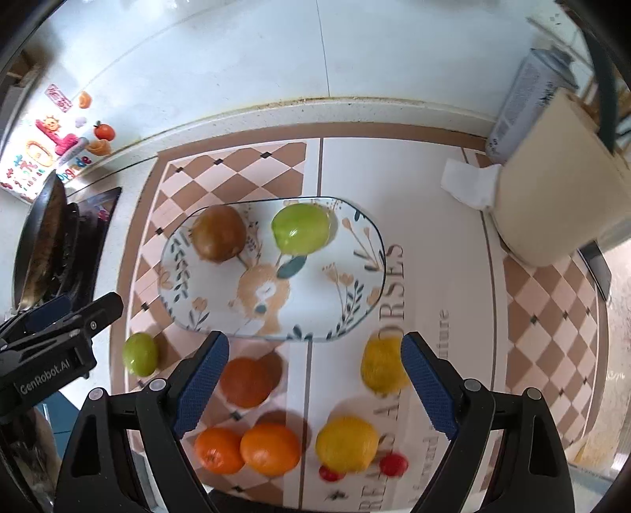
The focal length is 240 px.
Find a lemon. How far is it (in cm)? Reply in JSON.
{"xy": [384, 375], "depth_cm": 19.1}
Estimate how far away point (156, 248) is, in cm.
32.2
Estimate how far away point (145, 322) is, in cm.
29.2
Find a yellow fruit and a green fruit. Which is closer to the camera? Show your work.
Yellow fruit: pixel (347, 444), depth ≈ 17.4 cm
Green fruit: pixel (301, 227), depth ≈ 23.6 cm
Comparison: 17.4 < 23.6
Answer: yellow fruit
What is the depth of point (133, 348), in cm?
23.6
